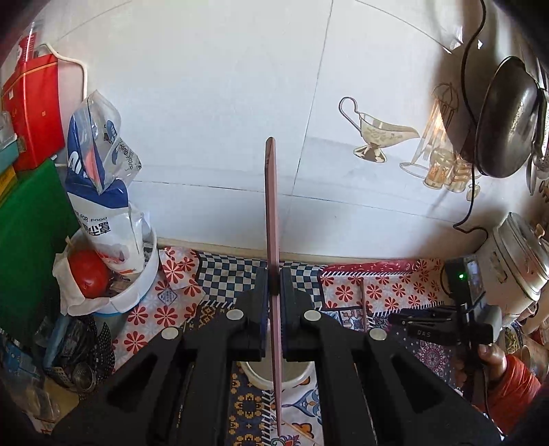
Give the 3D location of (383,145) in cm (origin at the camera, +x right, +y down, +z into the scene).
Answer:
(15.0, -10.5, 25.2)

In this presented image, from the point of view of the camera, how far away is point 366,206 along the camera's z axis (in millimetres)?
322

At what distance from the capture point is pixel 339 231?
359 mm

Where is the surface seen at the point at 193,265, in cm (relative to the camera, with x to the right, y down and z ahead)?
(-16.1, 8.7, 38.8)

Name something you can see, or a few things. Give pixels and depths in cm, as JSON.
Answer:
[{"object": "white bag", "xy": [109, 219], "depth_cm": 18.7}]

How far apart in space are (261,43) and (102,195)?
23.6 cm

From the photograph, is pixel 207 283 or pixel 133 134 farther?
pixel 207 283

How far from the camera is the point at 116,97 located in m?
0.194

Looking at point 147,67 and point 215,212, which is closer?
point 147,67

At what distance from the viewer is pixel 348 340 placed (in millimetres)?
63

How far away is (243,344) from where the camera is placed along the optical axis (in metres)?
0.066

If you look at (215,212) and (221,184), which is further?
(215,212)

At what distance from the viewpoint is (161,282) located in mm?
334

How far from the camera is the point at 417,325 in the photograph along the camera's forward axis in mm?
193

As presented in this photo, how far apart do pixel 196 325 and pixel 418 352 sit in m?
0.427

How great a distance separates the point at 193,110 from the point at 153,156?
96 millimetres

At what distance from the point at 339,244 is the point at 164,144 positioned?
337 millimetres

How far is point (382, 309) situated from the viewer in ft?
1.192
